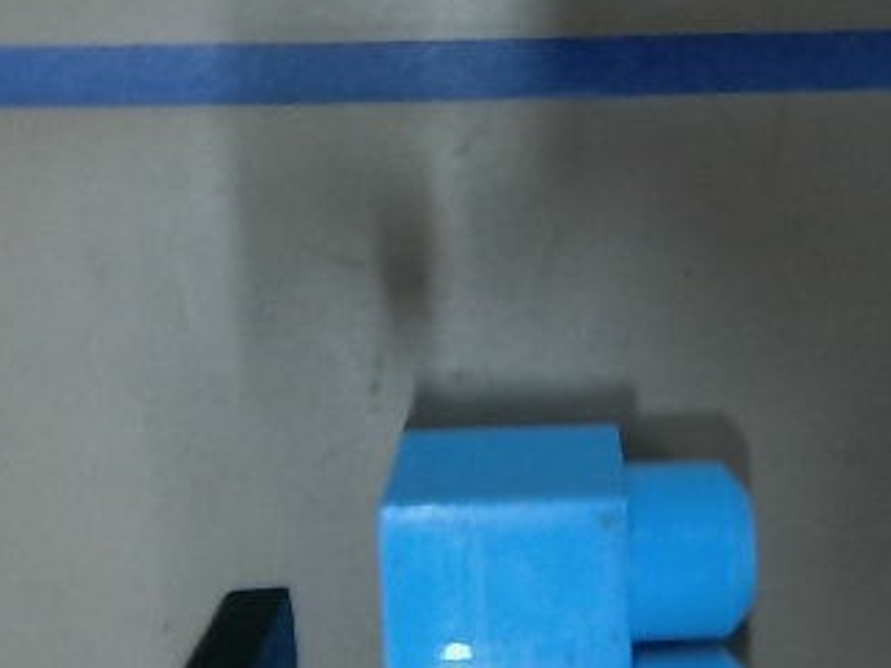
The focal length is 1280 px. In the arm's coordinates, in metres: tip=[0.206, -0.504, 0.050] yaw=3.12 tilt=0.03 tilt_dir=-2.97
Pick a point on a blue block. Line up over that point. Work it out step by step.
Blue block: at (540, 556)
Where the gripper would land: (667, 489)
Error right in the picture ≈ -0.020 m
Error up in the picture ≈ -0.006 m
Picture right, in the arm's axes = (cos(yaw), sin(yaw)) = (cos(3.12), sin(3.12)) = (-1.000, 0.022)
Picture up, in the arm's axes = (-sin(yaw), cos(yaw)) = (-0.022, -1.000)
Move = error right · picture right + error up · picture up = -0.020 · (-1.000, 0.022) + (-0.006) · (-0.022, -1.000) = (0.020, 0.006) m
Target = tip + move = (0.206, -0.504) + (0.020, 0.006) = (0.226, -0.498) m
Length of the move = √(0.020² + 0.006²) = 0.021 m
Lined up before the move (within 0.02 m)? 0.021 ≥ 0.02, so no
